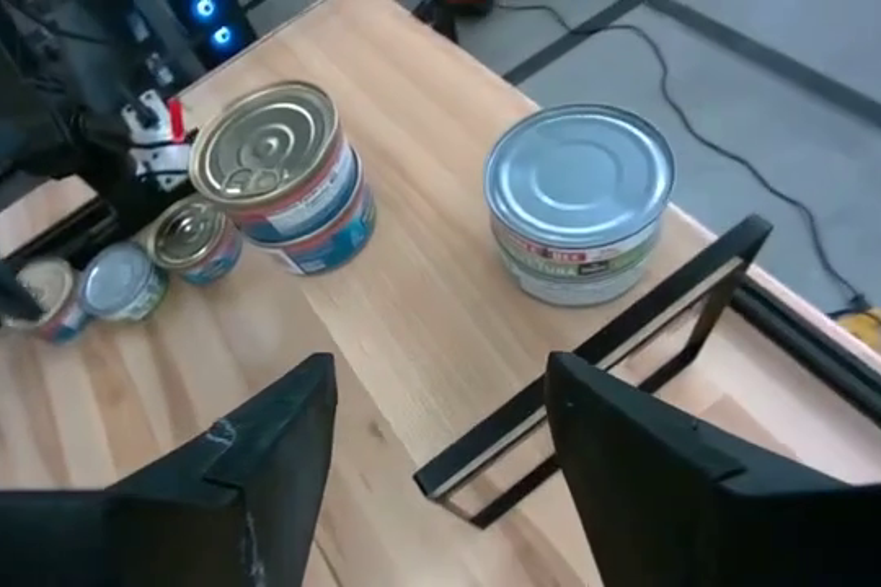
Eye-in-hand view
grip width for the single silver-lidded tin near (581, 194) (meters):
0.077
the single silver-lidded tin near (581, 194) z-depth (meters):
0.241
